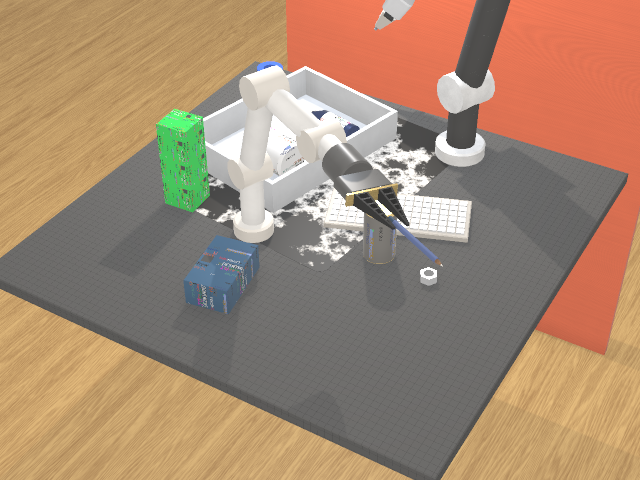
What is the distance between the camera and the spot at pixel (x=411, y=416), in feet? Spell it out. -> Six feet
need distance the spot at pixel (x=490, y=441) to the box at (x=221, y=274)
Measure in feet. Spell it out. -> Three feet
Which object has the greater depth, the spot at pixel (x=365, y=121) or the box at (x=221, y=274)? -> The spot at pixel (x=365, y=121)
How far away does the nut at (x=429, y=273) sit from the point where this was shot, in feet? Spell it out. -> Seven feet
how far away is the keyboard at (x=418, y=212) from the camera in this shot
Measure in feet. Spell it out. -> Seven feet
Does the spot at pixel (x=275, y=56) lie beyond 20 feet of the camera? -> No
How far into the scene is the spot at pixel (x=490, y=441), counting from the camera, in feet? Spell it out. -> Nine feet
